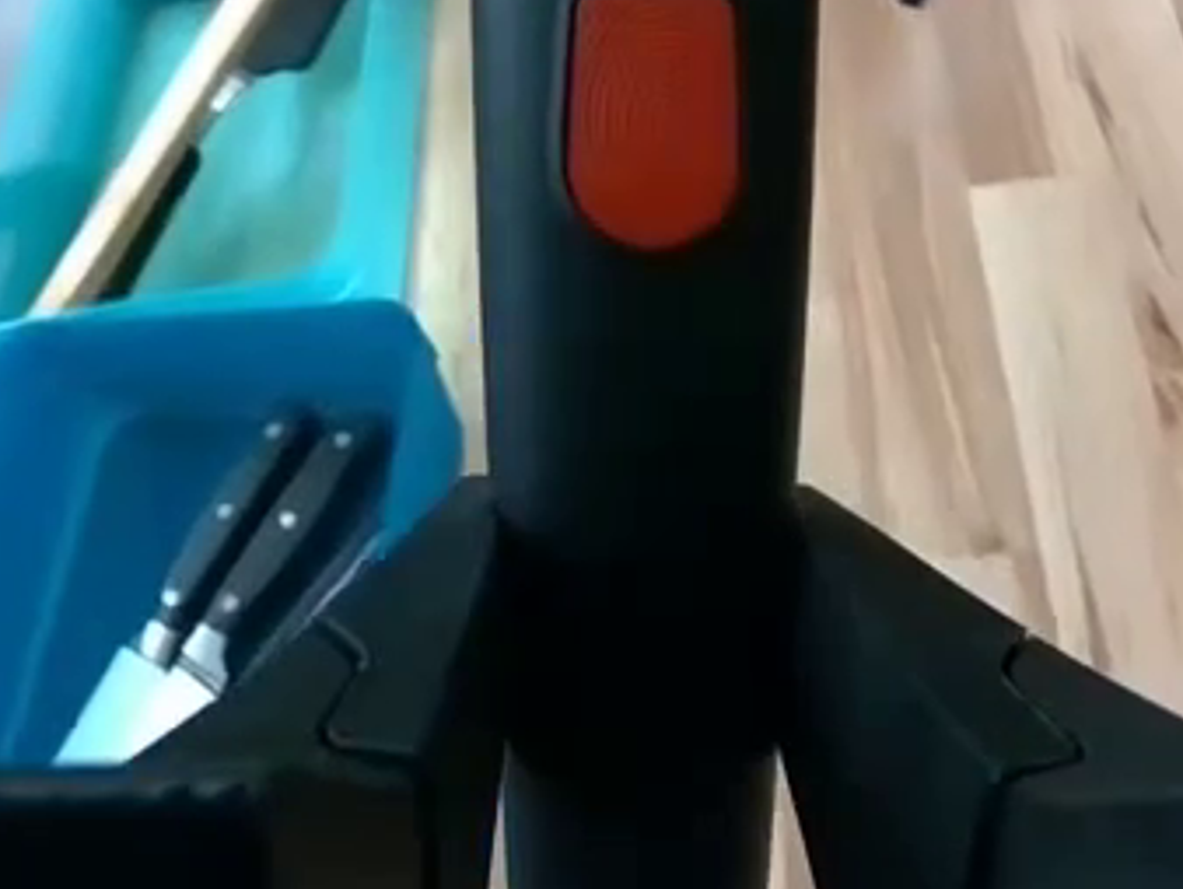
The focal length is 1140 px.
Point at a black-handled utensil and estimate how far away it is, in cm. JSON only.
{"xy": [649, 141], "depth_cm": 8.3}
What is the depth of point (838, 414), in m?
0.406
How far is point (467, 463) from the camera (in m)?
0.444
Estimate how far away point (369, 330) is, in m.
0.418
